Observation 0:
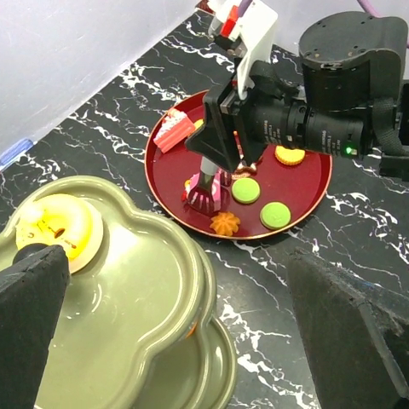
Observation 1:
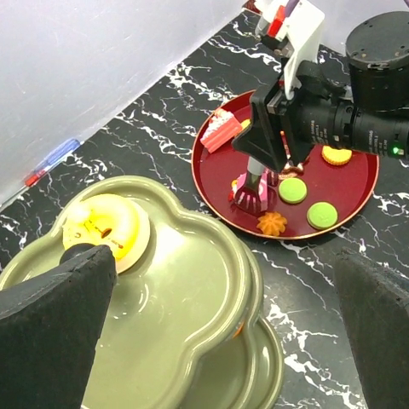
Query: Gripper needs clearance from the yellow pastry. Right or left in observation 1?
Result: right
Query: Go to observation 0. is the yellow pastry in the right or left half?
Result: left
